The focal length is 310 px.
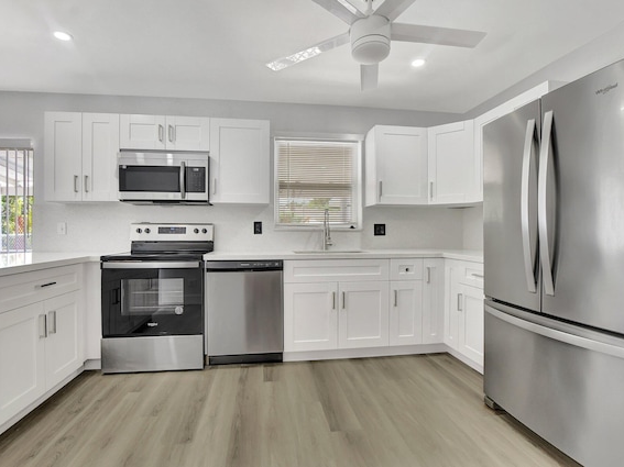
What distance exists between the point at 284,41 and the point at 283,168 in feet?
4.22

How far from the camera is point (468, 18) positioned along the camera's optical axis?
1.92 meters

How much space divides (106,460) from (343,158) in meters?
2.98

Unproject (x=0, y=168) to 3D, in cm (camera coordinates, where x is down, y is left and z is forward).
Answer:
(-62, 297, 291)

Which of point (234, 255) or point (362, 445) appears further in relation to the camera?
point (234, 255)

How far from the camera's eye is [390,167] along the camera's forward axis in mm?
3044

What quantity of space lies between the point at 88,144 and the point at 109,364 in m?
1.88

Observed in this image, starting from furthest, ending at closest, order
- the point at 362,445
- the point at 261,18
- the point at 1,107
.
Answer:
the point at 1,107 → the point at 261,18 → the point at 362,445

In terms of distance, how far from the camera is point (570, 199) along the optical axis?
1.40 m

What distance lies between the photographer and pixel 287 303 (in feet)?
8.61

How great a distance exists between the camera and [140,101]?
304 centimetres

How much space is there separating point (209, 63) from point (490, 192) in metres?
2.29

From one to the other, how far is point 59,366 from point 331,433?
1910 millimetres

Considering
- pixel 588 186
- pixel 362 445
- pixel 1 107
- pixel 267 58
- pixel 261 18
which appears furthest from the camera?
pixel 1 107

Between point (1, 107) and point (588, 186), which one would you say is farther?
point (1, 107)

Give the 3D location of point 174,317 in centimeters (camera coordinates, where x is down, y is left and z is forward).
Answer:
(68, 112, 250)

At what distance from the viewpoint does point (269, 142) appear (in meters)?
2.91

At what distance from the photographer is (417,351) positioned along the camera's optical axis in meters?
2.86

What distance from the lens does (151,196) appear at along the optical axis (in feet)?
8.68

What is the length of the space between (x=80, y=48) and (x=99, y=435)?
8.43ft

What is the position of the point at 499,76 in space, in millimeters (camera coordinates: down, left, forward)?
(-1377, -1638, 2676)

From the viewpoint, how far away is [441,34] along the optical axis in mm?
1614
